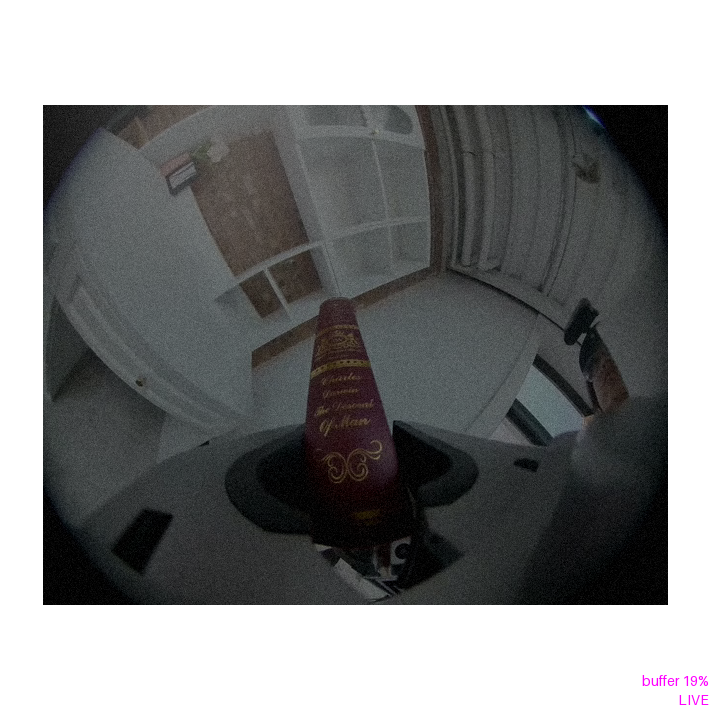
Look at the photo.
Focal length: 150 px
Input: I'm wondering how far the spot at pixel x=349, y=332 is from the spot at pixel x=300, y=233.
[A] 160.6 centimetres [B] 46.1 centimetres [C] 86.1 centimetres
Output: C
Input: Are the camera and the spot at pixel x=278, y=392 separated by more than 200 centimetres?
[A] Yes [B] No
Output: B
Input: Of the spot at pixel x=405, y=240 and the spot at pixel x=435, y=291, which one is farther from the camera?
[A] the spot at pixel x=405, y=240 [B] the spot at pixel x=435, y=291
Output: B
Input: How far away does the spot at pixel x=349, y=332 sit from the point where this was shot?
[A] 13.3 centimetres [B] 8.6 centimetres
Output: A
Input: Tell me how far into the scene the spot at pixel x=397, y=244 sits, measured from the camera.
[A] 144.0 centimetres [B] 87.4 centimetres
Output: B
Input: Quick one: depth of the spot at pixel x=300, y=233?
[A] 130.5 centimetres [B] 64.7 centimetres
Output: B
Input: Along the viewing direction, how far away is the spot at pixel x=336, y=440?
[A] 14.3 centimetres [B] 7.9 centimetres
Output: B
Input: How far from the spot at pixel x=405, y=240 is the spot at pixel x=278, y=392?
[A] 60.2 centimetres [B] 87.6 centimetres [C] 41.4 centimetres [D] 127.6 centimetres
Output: D
